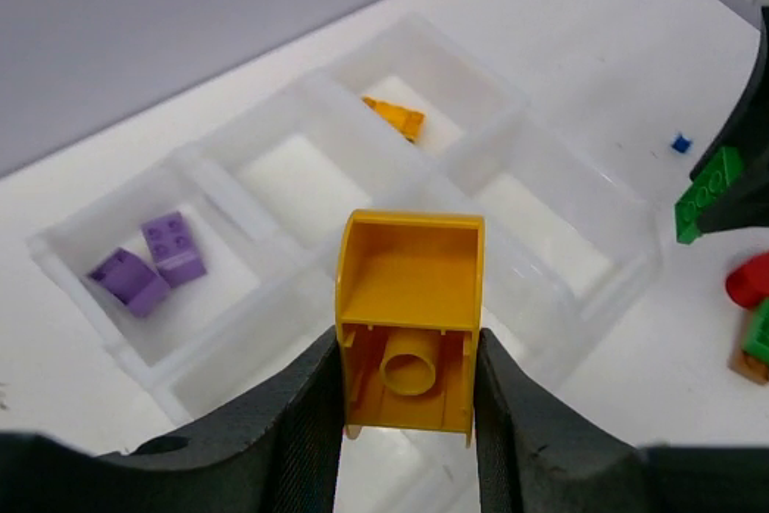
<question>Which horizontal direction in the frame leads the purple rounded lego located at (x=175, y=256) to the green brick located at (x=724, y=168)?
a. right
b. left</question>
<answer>a</answer>
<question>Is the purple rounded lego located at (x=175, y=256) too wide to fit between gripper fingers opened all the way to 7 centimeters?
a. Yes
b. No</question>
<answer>b</answer>
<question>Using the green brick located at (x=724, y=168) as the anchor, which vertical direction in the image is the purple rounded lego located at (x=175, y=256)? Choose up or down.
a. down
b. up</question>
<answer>a</answer>
